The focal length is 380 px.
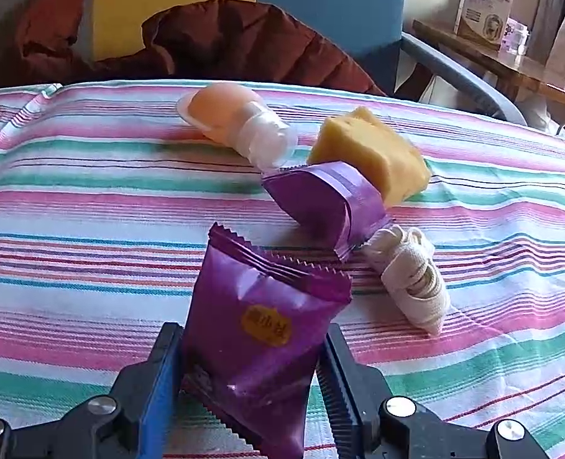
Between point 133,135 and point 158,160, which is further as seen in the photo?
point 133,135

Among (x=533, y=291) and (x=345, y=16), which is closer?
(x=533, y=291)

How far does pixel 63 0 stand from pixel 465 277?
0.86m

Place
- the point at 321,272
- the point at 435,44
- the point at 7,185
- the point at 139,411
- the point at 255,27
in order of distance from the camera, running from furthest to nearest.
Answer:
the point at 435,44, the point at 255,27, the point at 7,185, the point at 321,272, the point at 139,411

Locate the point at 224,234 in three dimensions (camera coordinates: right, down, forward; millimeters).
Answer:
(-19, 2, 123)

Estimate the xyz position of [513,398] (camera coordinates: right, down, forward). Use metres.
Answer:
(0.107, 0.075, 0.138)

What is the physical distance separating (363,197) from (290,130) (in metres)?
0.08

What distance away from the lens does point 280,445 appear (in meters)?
0.09

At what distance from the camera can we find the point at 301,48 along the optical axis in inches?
19.59

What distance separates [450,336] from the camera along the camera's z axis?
0.537 feet

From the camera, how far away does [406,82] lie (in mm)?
1219

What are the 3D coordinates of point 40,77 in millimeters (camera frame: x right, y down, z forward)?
(-391, -254, 499)

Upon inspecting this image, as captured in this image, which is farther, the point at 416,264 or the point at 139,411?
the point at 416,264

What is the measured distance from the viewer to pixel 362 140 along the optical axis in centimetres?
23.0

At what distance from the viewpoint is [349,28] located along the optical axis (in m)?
0.82

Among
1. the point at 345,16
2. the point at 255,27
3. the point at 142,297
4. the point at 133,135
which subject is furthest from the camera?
the point at 345,16

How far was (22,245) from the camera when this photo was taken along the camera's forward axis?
15.9 cm

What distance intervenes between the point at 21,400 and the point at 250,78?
48.6cm

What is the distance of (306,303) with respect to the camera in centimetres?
10.2

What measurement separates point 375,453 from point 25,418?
11.3 centimetres

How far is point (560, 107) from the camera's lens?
2.836 ft

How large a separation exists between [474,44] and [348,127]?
0.97m

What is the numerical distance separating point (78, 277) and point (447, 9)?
141.9 cm
